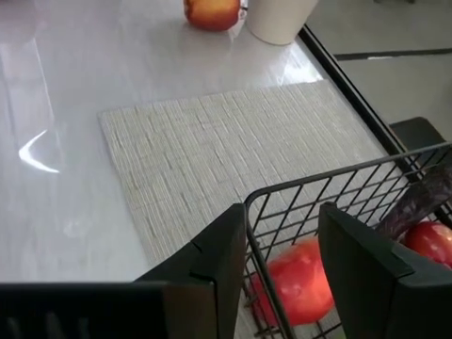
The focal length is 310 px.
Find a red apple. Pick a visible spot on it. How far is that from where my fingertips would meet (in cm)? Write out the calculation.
Where the fingertips would meet: pixel (289, 220), depth ≈ 10.9 cm
Red apple: pixel (208, 15), depth ≈ 45.2 cm
Forward = object depth − fingertip depth = 45.2 − 10.9 = 34.3 cm
Right of the fingertips ≈ -8.5 cm
Down from the fingertips ≈ -24.4 cm
Distance = √(forward² + right² + down²) = √(34.3² + (-8.5)² + (-24.4)²) = 42.9 cm
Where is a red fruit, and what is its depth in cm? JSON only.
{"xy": [429, 238], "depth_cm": 31.4}
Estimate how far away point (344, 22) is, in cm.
250.3
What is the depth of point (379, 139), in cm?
47.1
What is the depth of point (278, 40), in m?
0.52
